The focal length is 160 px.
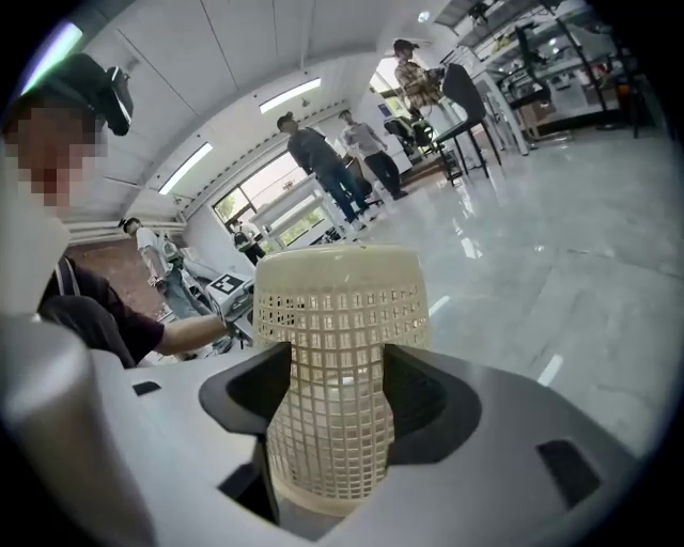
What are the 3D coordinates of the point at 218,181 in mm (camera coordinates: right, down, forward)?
(-3105, -2278, 3232)

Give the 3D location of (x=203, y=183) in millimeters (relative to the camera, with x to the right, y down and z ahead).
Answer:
(-3334, -2126, 2950)

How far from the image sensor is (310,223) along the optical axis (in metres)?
4.36

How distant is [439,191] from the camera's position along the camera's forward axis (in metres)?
1.31

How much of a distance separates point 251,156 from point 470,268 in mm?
4824

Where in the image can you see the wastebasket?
(337, 321)

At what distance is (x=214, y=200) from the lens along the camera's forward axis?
3539mm

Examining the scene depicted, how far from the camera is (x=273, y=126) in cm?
286.3

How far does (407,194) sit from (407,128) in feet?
10.74

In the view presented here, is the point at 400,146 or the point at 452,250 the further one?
the point at 400,146

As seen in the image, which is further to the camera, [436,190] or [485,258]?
[436,190]

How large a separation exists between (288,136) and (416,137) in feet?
11.69

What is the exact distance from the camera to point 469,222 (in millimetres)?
599

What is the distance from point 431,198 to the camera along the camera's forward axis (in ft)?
4.20

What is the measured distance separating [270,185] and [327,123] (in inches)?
92.42

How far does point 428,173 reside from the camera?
2683 mm

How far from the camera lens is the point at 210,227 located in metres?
3.61

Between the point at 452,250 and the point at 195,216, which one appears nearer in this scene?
the point at 452,250
